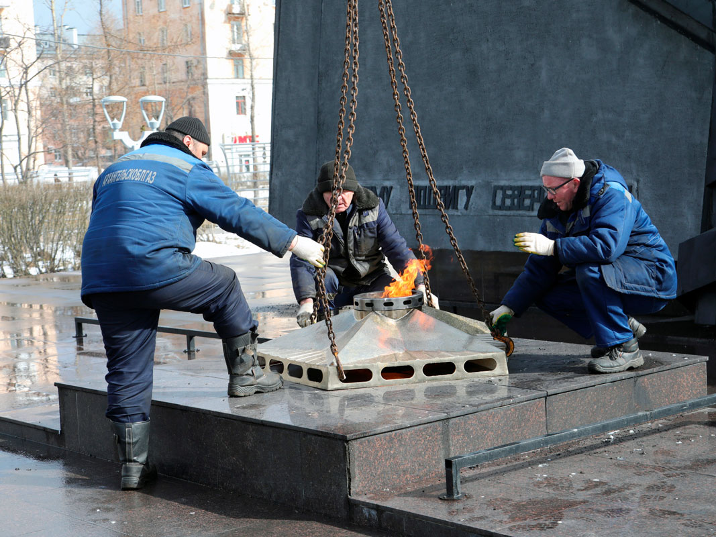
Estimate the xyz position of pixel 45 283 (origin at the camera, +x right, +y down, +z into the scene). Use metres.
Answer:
(-5.48, 0.27, 16.31)

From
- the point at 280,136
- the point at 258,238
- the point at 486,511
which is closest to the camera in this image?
the point at 486,511

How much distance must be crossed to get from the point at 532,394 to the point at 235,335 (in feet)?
5.40

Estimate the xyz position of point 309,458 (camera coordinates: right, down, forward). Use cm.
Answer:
(-23, 89, 433)

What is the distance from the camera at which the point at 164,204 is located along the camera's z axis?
4743mm

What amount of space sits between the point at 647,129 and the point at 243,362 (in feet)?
17.6

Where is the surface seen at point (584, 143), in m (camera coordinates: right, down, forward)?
(2.31, -1.27, 9.37)

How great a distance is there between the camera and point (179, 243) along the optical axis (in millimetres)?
4753

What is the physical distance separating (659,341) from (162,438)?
16.8 ft

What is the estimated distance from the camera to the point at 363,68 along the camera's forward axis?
38.3ft

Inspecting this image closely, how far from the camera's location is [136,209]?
15.4 ft

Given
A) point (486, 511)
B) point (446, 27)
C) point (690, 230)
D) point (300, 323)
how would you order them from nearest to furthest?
point (486, 511), point (300, 323), point (690, 230), point (446, 27)

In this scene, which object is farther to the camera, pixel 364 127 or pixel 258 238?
pixel 364 127

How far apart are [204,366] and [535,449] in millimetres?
2768

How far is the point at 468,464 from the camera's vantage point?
159 inches

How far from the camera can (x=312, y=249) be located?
4982 mm

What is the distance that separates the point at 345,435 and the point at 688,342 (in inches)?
208

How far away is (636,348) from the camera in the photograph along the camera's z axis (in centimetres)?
542

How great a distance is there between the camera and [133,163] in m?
4.84

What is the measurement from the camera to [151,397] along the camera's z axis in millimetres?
5223

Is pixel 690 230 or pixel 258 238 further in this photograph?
pixel 690 230

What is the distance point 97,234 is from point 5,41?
37089 millimetres

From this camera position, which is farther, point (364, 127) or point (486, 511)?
point (364, 127)
